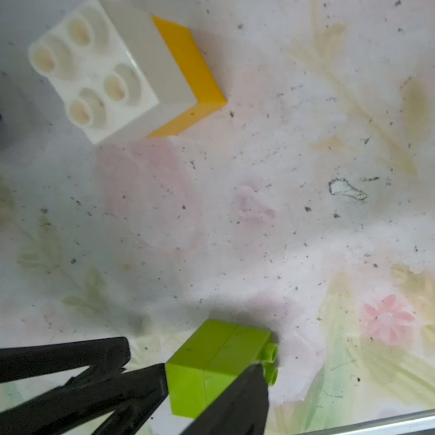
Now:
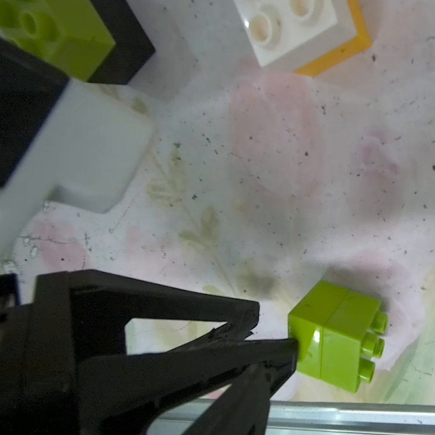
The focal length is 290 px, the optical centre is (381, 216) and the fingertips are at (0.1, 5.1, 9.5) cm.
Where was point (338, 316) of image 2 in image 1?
[223, 354]
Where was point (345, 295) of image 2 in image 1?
[231, 333]
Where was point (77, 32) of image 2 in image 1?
out of view
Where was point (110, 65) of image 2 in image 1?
out of view
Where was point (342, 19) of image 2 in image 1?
[164, 98]
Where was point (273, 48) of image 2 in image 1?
[101, 127]
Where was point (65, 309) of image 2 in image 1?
out of view
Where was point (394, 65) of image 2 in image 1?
[252, 119]
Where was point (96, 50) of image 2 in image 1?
out of view
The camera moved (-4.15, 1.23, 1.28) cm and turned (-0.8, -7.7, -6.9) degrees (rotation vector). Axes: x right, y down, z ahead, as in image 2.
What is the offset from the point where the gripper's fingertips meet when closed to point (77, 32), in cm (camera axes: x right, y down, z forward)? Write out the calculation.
Match in image 1: out of view, so can't triangulate
Estimated depth ≈ 12.3 cm
Right of the camera ≈ -13.0 cm
Down from the camera ≈ -7.3 cm
From the fingertips = (right, down, depth) - fingertips = (-13.0, -7.3, 12.3) - (0.1, 5.1, 9.5) = (-13.1, -12.4, 2.8) cm
Would the fingertips close on that exact spot? no
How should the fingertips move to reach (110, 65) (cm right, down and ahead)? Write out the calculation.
Match in image 1: out of view, so can't triangulate
Estimated depth ≈ 14.4 cm
Right of the camera ≈ -13.5 cm
Down from the camera ≈ -7.0 cm
From the fingertips = (right, down, depth) - fingertips = (-13.5, -7.0, 14.4) - (0.1, 5.1, 9.5) = (-13.6, -12.1, 4.9) cm
Would the fingertips close on that exact spot? no
